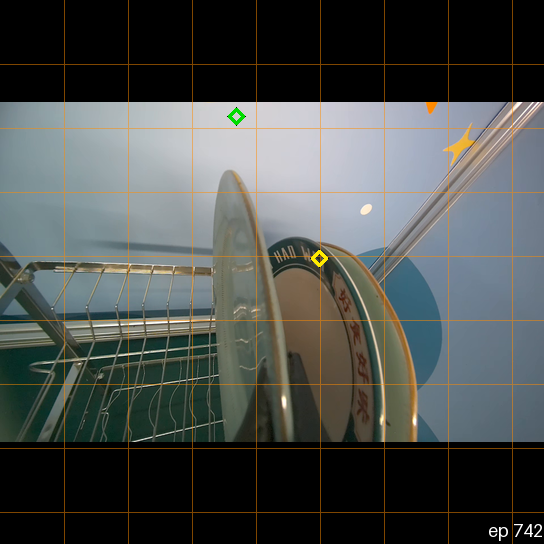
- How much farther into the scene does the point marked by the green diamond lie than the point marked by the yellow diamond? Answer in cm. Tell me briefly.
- Around 11.0 centimeters, I think.
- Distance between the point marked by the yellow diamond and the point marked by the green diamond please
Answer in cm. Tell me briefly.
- Approximately 21.9 centimeters.
